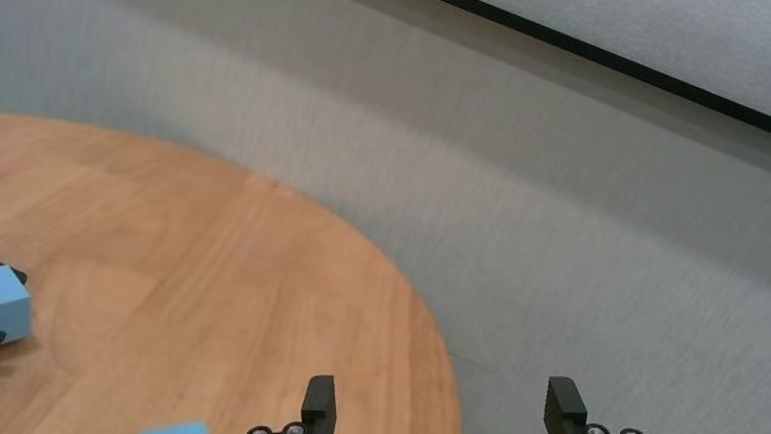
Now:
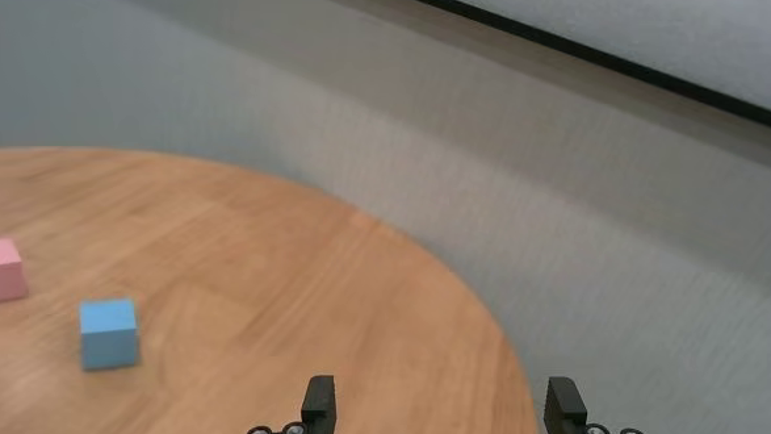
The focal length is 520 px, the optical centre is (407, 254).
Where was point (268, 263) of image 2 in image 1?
[163, 230]
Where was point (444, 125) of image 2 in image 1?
[340, 81]
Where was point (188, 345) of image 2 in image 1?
[83, 319]
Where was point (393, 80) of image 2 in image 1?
[284, 34]
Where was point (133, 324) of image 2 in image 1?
[15, 299]
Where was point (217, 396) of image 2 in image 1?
[124, 369]
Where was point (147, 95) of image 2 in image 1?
out of view
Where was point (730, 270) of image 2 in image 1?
[609, 213]
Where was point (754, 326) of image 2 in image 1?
[629, 262]
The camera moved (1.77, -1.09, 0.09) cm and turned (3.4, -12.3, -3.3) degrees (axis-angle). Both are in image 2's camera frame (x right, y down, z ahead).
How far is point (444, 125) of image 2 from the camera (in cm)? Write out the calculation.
Same point in image 1: (340, 81)
Lens distortion: small
Corrected for the turn = (340, 81) rotated by (-3.4, 12.3, 3.3) degrees = (461, 115)
Shift in x = 461 - 444 = 17 px
Pixels from centre = 461 - 407 = 54 px
Depth = (focal length · move right - pixels from centre · move ahead) / shift = (520 · 1.77 - 54 · 0.09) / 17 = (920.4 - 4.86) / 17 = 915.54 / 17 = 53.9 cm
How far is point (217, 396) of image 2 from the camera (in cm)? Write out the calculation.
Same point in image 1: (124, 369)
Lens distortion: small
Corrected for the turn = (124, 369) rotated by (-3.4, 12.3, 3.3) degrees = (246, 378)
Shift in x = 246 - 217 = 29 px
Pixels from centre = 246 - 407 = -161 px
Depth = (focal length · move right - pixels from centre · move ahead) / shift = (520 · 1.77 - (-161) · 0.09) / 29 = (920.4 - (-14.49)) / 29 = 934.89 / 29 = 32.2 cm
